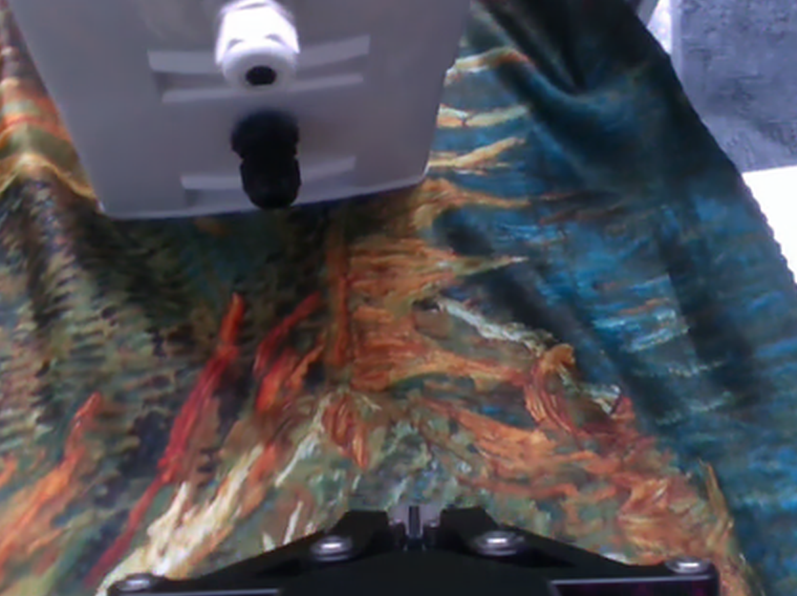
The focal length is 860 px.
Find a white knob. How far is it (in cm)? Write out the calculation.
Location: (257, 41)
Opposite edges: (216, 40), (299, 40)
Apparent span = 299 − 216 = 83 px
Physical span ≈ 2.7 cm
Depth = focal length × physical span / apparent span = 860 × 2.7 / 83 = 28.0 cm
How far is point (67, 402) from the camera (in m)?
0.393
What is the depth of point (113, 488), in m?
0.380
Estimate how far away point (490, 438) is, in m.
0.410
